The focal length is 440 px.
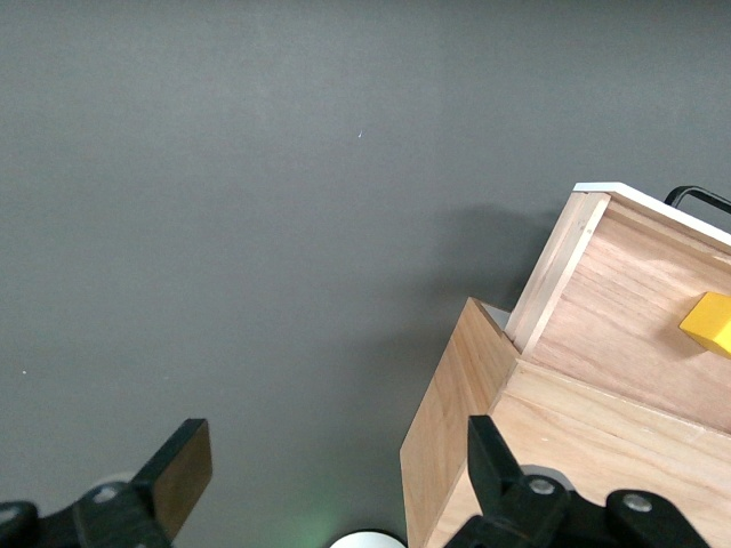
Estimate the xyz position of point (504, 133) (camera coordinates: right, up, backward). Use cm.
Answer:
(16.6, 17.9, -54.1)

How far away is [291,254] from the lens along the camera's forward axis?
584 millimetres

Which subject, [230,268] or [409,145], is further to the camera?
[230,268]

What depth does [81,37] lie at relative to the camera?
1.705ft

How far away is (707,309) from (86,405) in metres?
0.80

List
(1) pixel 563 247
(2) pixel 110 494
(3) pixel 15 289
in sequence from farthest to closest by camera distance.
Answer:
(3) pixel 15 289
(1) pixel 563 247
(2) pixel 110 494

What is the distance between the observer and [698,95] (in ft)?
1.72

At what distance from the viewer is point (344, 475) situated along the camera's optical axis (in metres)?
0.67

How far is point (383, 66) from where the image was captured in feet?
1.72

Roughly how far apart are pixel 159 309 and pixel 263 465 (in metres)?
0.28

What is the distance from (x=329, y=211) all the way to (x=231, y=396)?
306 mm

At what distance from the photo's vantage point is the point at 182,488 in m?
0.13

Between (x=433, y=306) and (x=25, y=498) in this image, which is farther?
(x=25, y=498)

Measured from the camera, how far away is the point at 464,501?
1.400 ft

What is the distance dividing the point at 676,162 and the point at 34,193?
2.680 ft

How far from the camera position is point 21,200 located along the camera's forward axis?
57.0 cm

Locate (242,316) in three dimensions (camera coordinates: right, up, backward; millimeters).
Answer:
(-173, -52, -608)
